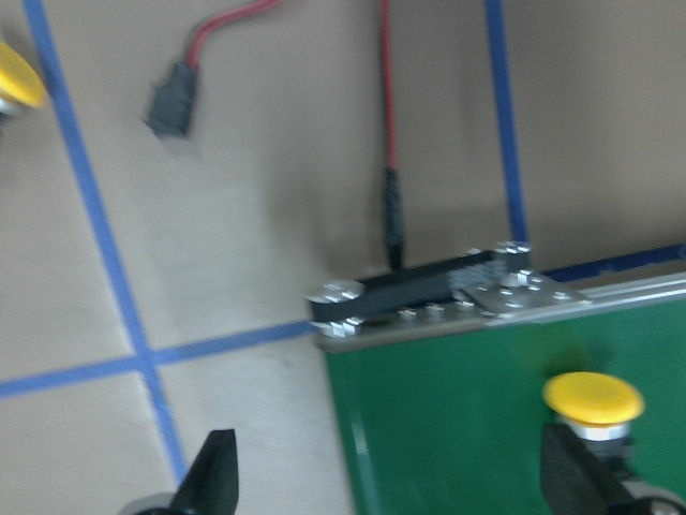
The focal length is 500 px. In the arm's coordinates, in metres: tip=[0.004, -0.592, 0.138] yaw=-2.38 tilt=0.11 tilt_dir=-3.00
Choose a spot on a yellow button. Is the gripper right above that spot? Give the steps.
Yellow button: pixel (590, 397)
Going straight down, the gripper lands at: (357, 350)
Gap right in the image ≈ 0.110 m
Gap up in the image ≈ -0.026 m
Image right, in the arm's axes = (cos(yaw), sin(yaw)) = (cos(-2.38), sin(-2.38)) = (-0.724, -0.690)
Image up, in the arm's axes = (-sin(yaw), cos(yaw)) = (0.690, -0.724)
Move = gap right × image right + gap up × image up = 0.110 × (-0.724, -0.690) + (-0.026) × (0.690, -0.724) = (-0.098, -0.057) m
Target = tip + move = (0.004, -0.592) + (-0.098, -0.057) = (-0.094, -0.649) m
Distance to move = √((-0.098)² + (-0.057)²) = 0.113 m
Lined up (within 0.02 m)? 0.113 ≥ 0.02, so no
